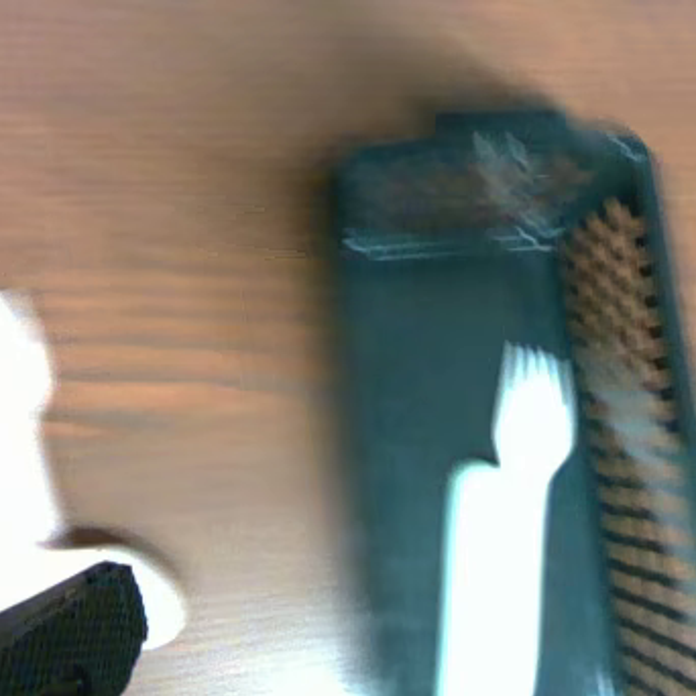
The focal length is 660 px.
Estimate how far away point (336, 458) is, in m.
0.292
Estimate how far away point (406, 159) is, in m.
0.228
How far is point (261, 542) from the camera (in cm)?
28.2
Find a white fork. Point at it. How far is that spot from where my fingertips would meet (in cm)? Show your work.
Where the fingertips would meet: at (432, 601), depth ≈ 9.5 cm
White fork: at (497, 519), depth ≈ 29.9 cm
Ahead = object depth − fingertip depth = 29.9 − 9.5 = 20.4 cm
Right of the fingertips ≈ 2.7 cm
Down from the fingertips ≈ 3.5 cm
Total distance = √(ahead² + right² + down²) = √(20.4² + 2.7² + 3.5²) = 20.9 cm
